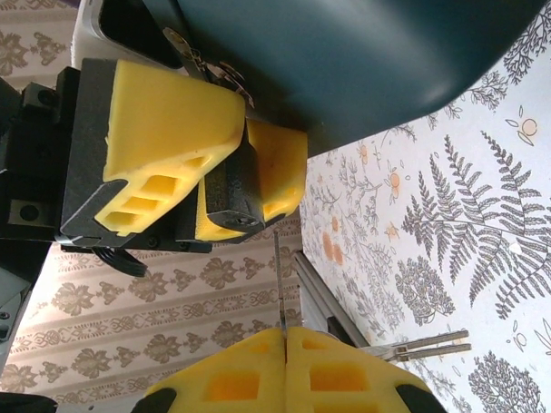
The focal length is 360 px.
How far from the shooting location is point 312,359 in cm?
7.2

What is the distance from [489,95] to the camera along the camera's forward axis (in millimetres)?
172

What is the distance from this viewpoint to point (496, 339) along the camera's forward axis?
7.55 inches

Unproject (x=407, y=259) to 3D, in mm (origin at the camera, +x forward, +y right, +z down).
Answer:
(277, 104, 42)

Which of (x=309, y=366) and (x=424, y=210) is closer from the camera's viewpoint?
(x=309, y=366)

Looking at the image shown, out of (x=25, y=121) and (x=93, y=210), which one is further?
(x=25, y=121)

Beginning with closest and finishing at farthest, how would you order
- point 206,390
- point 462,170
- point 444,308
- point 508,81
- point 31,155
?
point 206,390 → point 31,155 → point 508,81 → point 462,170 → point 444,308

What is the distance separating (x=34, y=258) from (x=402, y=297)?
10.59 inches

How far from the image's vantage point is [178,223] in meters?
0.150

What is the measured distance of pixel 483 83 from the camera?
17.5 cm

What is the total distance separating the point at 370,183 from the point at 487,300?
14.9 centimetres

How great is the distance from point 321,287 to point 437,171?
35.5 cm

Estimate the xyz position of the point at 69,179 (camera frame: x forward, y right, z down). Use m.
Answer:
(0.109, -0.064, -0.008)

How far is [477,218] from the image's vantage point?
0.193 m

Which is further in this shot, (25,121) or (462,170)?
(462,170)

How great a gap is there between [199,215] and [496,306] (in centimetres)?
16.6

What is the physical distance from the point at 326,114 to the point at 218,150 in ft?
0.095

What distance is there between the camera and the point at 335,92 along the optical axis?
0.074 meters

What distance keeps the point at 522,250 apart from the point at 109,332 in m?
0.715

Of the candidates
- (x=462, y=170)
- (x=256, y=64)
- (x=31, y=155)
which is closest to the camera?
(x=256, y=64)

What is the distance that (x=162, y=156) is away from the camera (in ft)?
0.300

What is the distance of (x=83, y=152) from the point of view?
0.104 m

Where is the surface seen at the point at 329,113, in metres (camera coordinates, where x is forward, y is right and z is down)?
(0.087, 0.013, -0.023)
